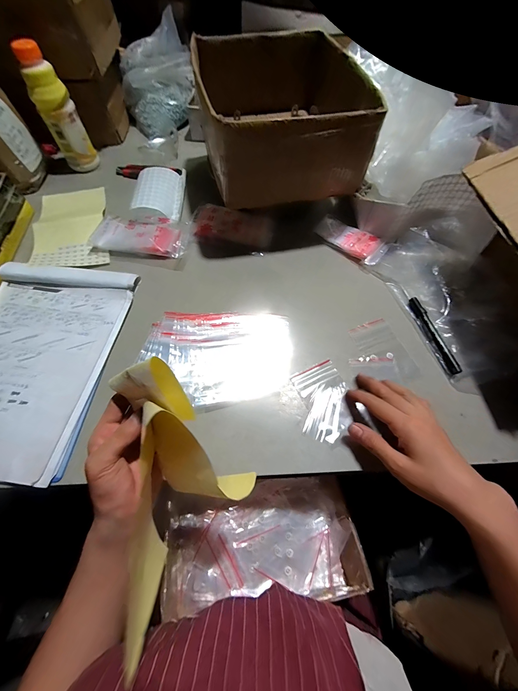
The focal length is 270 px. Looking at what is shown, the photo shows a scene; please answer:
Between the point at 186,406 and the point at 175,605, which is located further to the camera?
the point at 175,605

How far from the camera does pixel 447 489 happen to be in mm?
254

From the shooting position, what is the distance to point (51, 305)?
0.42 m

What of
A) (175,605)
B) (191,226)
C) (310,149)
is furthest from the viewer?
(191,226)

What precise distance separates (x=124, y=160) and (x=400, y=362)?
0.72m

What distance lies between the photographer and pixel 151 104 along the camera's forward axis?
64.0cm

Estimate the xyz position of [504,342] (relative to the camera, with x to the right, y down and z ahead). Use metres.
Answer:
(0.327, -0.004, 0.355)

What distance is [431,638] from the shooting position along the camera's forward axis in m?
0.48

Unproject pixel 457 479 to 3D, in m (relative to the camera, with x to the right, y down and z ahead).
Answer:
(0.189, 0.127, 0.254)

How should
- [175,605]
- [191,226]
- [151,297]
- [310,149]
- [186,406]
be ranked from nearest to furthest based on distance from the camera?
[186,406]
[175,605]
[310,149]
[151,297]
[191,226]

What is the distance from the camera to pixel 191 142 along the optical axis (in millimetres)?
668

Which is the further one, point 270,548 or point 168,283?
point 168,283

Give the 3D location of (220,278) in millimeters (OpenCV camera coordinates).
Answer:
(-69, -122, 484)

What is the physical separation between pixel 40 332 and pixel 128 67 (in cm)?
65.6

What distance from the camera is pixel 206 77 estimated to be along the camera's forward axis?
508mm

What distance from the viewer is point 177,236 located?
0.50m

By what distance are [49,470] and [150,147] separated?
699 millimetres

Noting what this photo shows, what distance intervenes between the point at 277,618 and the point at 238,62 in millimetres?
818

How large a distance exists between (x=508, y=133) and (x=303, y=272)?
35.1cm

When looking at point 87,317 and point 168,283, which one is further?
point 168,283

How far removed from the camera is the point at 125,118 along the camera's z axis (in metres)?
0.67

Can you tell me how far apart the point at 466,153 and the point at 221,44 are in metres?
0.46

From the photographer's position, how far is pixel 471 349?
38.8 cm
